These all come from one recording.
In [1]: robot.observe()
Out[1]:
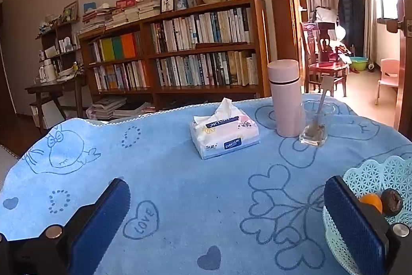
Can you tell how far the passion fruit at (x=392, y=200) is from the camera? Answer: 25.6cm.
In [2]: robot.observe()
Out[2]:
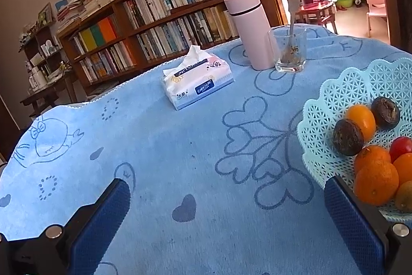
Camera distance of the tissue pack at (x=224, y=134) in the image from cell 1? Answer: 47.8cm.
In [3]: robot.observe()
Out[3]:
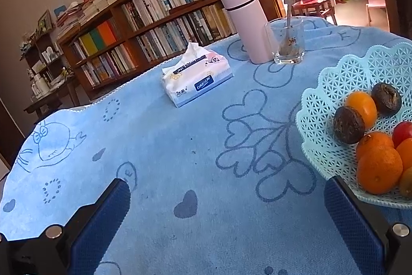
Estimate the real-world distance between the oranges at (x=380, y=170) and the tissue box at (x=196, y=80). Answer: 35.2cm.
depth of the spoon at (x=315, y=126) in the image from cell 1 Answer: 47.3cm.
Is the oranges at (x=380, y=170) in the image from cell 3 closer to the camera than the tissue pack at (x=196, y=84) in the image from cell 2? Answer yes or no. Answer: Yes.
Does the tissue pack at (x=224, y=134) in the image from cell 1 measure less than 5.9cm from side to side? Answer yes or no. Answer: No.
